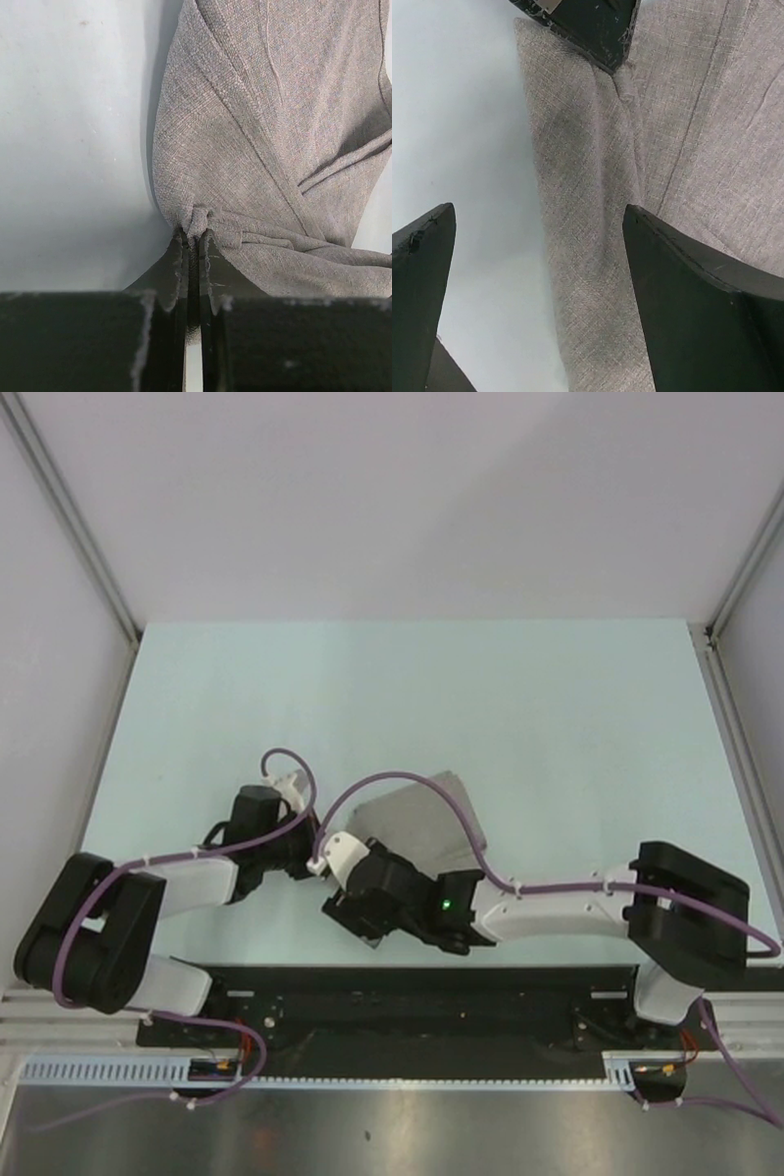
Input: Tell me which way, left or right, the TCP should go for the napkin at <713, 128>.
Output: Right
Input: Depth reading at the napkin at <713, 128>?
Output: 216 millimetres
